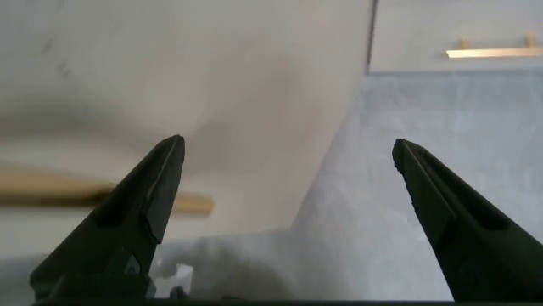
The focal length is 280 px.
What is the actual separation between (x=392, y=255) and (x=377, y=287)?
0.08 metres

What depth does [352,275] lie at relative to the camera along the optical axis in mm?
644

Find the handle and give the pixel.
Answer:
(51, 195)

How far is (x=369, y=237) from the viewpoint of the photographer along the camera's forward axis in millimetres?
652

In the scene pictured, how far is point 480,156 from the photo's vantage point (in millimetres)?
643

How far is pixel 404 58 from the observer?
22.26 inches

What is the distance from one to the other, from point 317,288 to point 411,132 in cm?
43.8

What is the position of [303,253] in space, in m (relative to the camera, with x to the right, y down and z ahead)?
(0.079, 0.247, 0.683)

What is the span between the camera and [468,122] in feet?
2.18

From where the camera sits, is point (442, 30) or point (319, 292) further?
point (319, 292)

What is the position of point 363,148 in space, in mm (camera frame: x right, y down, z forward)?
(231, -11, 699)

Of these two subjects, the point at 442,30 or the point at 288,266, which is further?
the point at 288,266

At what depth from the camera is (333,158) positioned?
2.348 ft

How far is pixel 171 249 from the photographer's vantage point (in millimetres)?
786

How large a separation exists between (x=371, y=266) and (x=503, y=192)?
13.19 inches

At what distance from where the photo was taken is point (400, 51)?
54.5cm

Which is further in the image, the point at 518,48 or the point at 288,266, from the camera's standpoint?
the point at 288,266

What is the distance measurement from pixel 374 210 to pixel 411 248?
0.366ft
